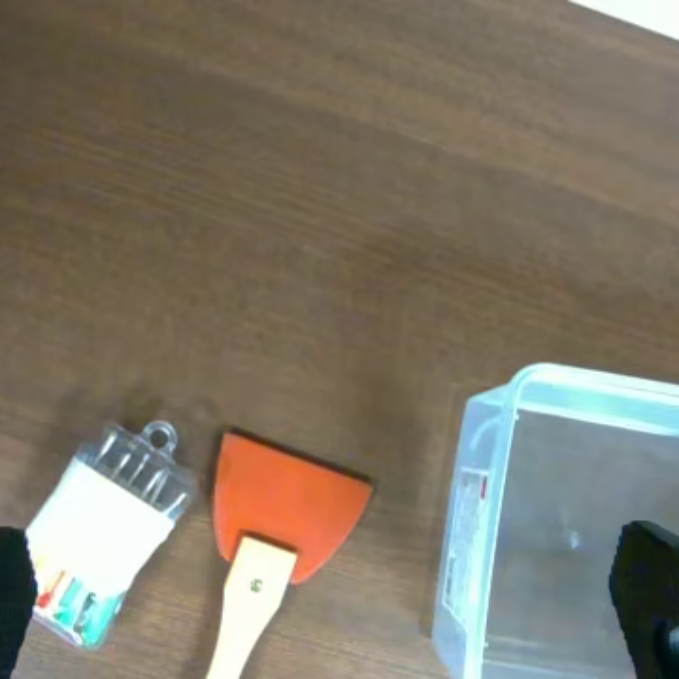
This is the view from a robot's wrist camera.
How far forward until the jaws are level with the wooden handle? Roughly is fine.

Around 188 millimetres

how much sideways and how much vertical for the gripper to target the wooden handle
Roughly is fine.

39 millimetres left and 204 millimetres down

